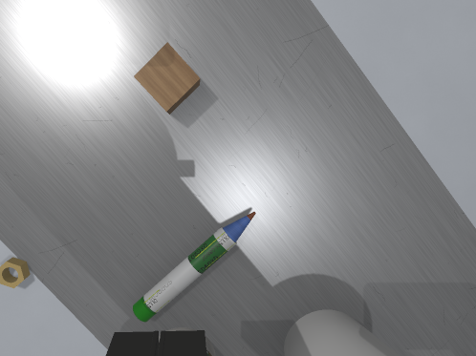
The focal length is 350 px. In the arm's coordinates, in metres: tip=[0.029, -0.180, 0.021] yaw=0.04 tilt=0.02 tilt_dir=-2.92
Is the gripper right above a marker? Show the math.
Marker: pixel (190, 269)
Spot straight below the gripper: (177, 239)
Gap right in the picture ≈ 0.008 m
Gap up in the picture ≈ -0.015 m
Picture right, in the arm's axes = (cos(yaw), sin(yaw)) = (cos(0.04), sin(0.04)) = (0.999, 0.040)
Picture up, in the arm's axes = (-sin(yaw), cos(yaw)) = (-0.040, 0.999)
Move = gap right · picture right + gap up · picture up = 0.008 · (0.999, 0.040) + (-0.015) · (-0.040, 0.999) = (0.009, -0.015) m
Target = tip + move = (0.029, -0.180) + (0.009, -0.015) = (0.038, -0.195) m
Length of the move = √(0.009² + (-0.015)²) = 0.017 m
Lined up (within 0.02 m)? 0.017 < 0.02, so yes
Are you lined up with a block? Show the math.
Block: pixel (168, 78)
Spot straight below the gripper: (177, 239)
Gap right in the picture ≈ -0.002 m
Gap up in the picture ≈ 0.095 m
Picture right, in the arm's axes = (cos(yaw), sin(yaw)) = (cos(0.04), sin(0.04)) = (0.999, 0.040)
Picture up, in the arm's axes = (-sin(yaw), cos(yaw)) = (-0.040, 0.999)
Move = gap right · picture right + gap up · picture up = -0.002 · (0.999, 0.040) + 0.095 · (-0.040, 0.999) = (-0.006, 0.095) m
Target = tip + move = (0.029, -0.180) + (-0.006, 0.095) = (0.023, -0.085) m
Length of the move = √((-0.006)² + 0.095²) = 0.095 m
Lined up (within 0.02 m)? 0.095 ≥ 0.02, so no
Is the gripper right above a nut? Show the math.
Nut: pixel (8, 277)
Spot straight below the gripper: (177, 239)
Gap right in the picture ≈ -0.111 m
Gap up in the picture ≈ -0.023 m
Picture right, in the arm's axes = (cos(yaw), sin(yaw)) = (cos(0.04), sin(0.04)) = (0.999, 0.040)
Picture up, in the arm's axes = (-sin(yaw), cos(yaw)) = (-0.040, 0.999)
Move = gap right · picture right + gap up · picture up = -0.111 · (0.999, 0.040) + (-0.023) · (-0.040, 0.999) = (-0.110, -0.027) m
Target = tip + move = (0.029, -0.180) + (-0.110, -0.027) = (-0.081, -0.207) m
Length of the move = √((-0.110)² + (-0.027)²) = 0.113 m
Lined up (within 0.02 m)? 0.113 ≥ 0.02, so no
